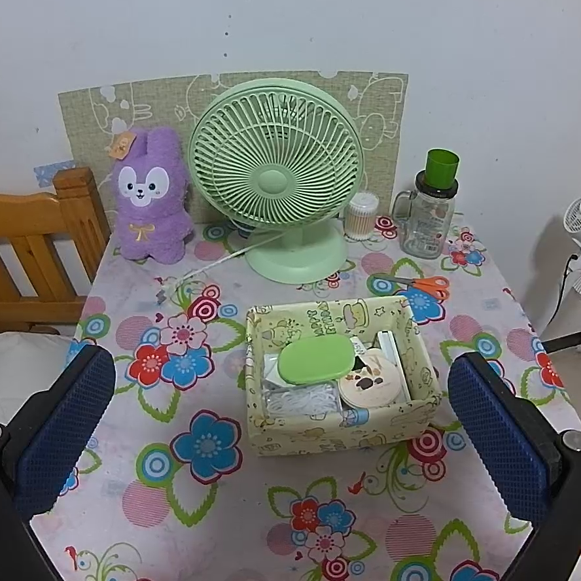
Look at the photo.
**Question:** To slide the green desk fan away from the round cream compact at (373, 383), which way should I push it, right or left, from the camera's view?
**Answer:** Left.

**Question:** If this photo were flipped left-to-right, would the purple plush bunny be to the left or right of the green desk fan?
**Answer:** Right.

**Question:** After turning the image 90 degrees counterclockwise, is the round cream compact above or below the purple plush bunny?
**Answer:** Above.

**Question:** Trimming the image from the bottom edge upward, which of the green desk fan or the round cream compact stays visible longer?
**Answer:** The green desk fan.

**Question:** If you crop this photo a little at a time from the bottom edge, which of the round cream compact or the green desk fan gets cut off first?
**Answer:** The round cream compact.

**Question:** A robot reported the purple plush bunny as the more distant object compared with the round cream compact. Was that report accurate?
**Answer:** Yes.

